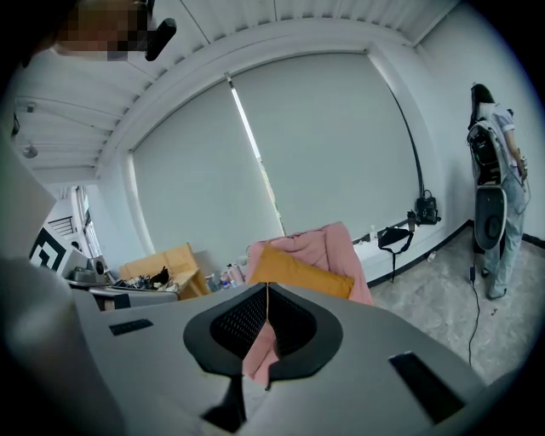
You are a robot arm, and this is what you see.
- What's the depth of the surface at (283, 267) in this frame? Reply in plain English.
- The distance from the camera to the surface at (283, 267) is 614 millimeters.
- Estimate how far from the lens the surface at (211, 236) is. Reply in plain English.
- The surface at (211, 236) appears at a camera distance of 1273 millimeters.
- How far from the camera would you say the surface at (295, 228) is? Reply in plain English.
- From the viewpoint of this photo, the surface at (295, 228) is 1138 millimeters away.
- Camera-to-surface at (255, 129) range? Reply in plain English.
- The distance from the camera to the surface at (255, 129) is 1014 millimeters.
- Which is closest to the camera between the surface at (262, 142) and the surface at (278, 253)? Reply in plain English.
- The nearer to the camera, of the surface at (262, 142) and the surface at (278, 253), is the surface at (278, 253).
- In the actual world, the surface at (255, 129) is how far from the surface at (325, 164)? Reply in plain English.
- The distance separating the surface at (255, 129) and the surface at (325, 164) is roughly 697 millimeters.
